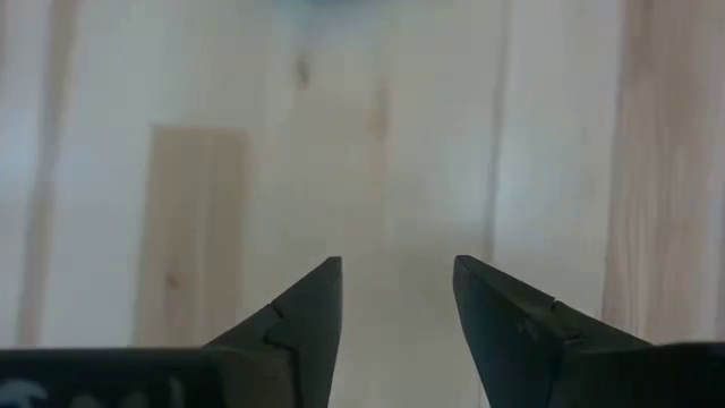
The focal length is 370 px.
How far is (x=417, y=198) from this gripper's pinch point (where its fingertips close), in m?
0.040

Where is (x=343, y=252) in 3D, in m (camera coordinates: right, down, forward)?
(-0.007, 0.018, 0.140)

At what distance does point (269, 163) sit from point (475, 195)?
80mm

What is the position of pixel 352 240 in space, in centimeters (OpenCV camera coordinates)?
(-0.4, 1.3, 14.0)

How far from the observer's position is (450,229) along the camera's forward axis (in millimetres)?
141

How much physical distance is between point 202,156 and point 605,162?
156 mm

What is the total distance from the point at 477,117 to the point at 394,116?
0.105ft

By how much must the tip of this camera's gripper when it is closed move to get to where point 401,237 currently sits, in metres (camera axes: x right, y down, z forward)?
(0.004, -0.007, 0.031)

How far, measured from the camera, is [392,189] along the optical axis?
0.463 feet

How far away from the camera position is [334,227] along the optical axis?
0.461 feet

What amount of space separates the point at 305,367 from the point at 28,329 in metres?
0.140

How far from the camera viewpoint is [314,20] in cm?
14.2

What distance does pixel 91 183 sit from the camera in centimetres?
14.0

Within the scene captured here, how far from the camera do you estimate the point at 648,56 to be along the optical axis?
143 mm

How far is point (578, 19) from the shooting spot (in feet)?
0.470

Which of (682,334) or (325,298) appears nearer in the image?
(325,298)

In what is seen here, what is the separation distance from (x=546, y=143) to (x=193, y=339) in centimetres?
15.5

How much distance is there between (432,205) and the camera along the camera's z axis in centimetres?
14.1

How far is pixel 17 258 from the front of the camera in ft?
0.458

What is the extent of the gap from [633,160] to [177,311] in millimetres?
185

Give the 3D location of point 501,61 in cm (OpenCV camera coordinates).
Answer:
(5.4, -5.6, 14.3)

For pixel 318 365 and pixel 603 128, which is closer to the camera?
pixel 318 365

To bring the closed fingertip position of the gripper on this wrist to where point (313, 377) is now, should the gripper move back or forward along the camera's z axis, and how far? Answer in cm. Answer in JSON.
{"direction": "back", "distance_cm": 3.9}

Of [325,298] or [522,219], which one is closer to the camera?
[325,298]

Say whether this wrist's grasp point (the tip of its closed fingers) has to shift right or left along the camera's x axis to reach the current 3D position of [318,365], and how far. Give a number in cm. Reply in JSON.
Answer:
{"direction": "left", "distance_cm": 1.9}
